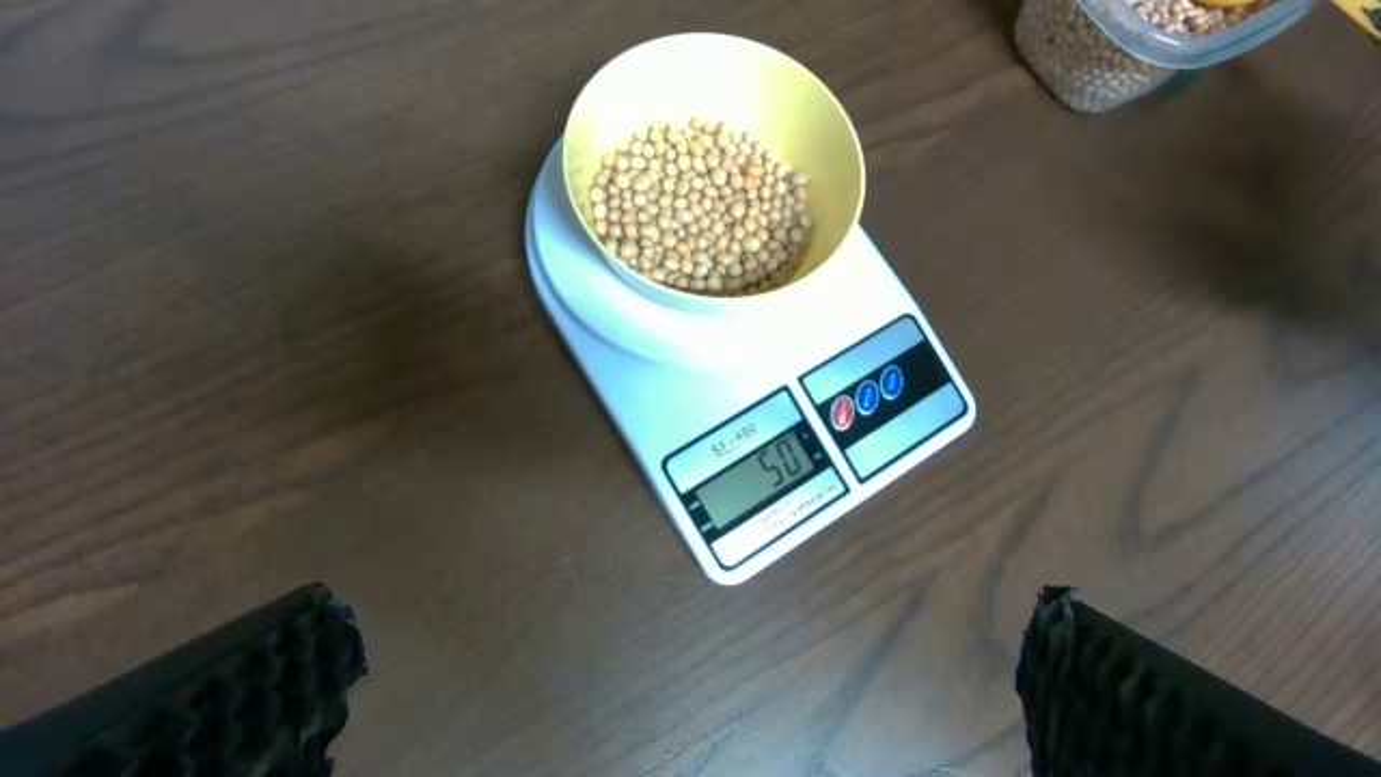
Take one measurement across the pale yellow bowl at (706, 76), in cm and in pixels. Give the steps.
Physical span ≈ 11.7 cm
Edge pixels: (580, 212), (848, 123)
Apparent span = √((848 − 580)² + (212 − 123)²) = 282 px
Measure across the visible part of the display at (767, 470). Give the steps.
Physical span ≈ 5.0 cm
Edge pixels: (707, 509), (802, 449)
Apparent span = √((802 − 707)² + (509 − 449)²) = 112 px
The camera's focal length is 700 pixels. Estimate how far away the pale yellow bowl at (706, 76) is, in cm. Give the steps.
Depth = focal length × physical span / apparent span = 700 × 11.7 / 282 = 29.0 cm
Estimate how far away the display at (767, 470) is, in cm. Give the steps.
Depth = focal length × physical span / apparent span = 700 × 5.0 / 112 = 31.2 cm
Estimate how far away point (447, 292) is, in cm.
33.1
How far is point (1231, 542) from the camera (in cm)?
34.7
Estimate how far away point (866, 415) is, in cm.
32.0
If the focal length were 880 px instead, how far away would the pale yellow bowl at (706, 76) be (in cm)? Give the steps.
Depth = focal length × physical span / apparent span = 880 × 11.7 / 282 = 36.5 cm
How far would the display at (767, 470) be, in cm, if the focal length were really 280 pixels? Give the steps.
Depth = focal length × physical span / apparent span = 280 × 5.0 / 112 = 12.5 cm
